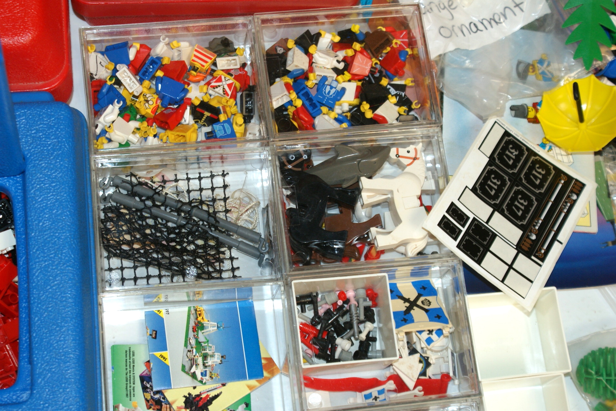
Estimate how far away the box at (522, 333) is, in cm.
82.1
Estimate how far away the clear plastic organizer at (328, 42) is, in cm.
85.2
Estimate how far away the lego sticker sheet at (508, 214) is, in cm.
82.6
